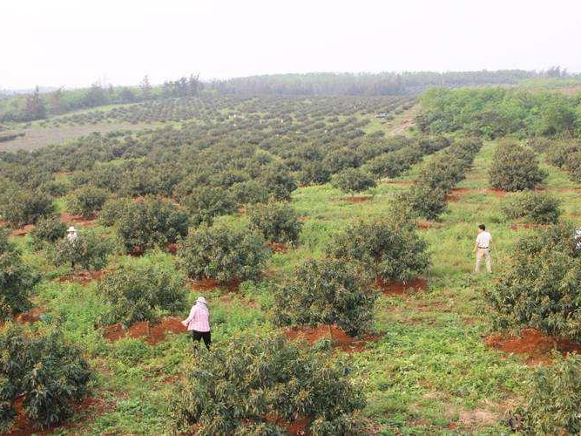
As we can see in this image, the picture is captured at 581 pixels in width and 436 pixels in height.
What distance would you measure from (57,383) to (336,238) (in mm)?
8655

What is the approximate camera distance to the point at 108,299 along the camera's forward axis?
9.90 metres

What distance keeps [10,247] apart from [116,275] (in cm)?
629

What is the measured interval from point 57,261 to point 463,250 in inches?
542

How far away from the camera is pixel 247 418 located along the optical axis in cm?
587

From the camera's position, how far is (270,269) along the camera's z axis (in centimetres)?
1512

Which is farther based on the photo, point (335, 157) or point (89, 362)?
point (335, 157)

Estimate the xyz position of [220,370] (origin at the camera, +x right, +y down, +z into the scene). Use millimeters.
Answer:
(-977, 2119, 6028)

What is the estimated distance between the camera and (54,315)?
1072cm

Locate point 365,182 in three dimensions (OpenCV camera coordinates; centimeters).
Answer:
(425, -203, 2547)

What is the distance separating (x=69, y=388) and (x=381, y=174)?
2706 centimetres

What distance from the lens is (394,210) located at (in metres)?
17.0

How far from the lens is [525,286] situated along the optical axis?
917 centimetres

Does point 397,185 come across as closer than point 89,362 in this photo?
No

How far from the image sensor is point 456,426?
695 cm

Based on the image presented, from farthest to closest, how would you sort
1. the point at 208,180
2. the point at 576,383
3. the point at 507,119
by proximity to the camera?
the point at 507,119 → the point at 208,180 → the point at 576,383

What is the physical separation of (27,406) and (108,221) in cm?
1307

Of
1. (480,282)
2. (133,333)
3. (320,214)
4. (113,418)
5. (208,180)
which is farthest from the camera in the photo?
(208,180)

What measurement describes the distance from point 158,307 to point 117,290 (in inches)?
40.8

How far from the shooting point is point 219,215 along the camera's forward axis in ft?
64.5

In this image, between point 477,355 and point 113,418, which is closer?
point 113,418

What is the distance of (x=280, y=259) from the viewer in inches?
626

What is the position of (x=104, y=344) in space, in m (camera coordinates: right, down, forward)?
(-4.23, 2.89, 9.65)
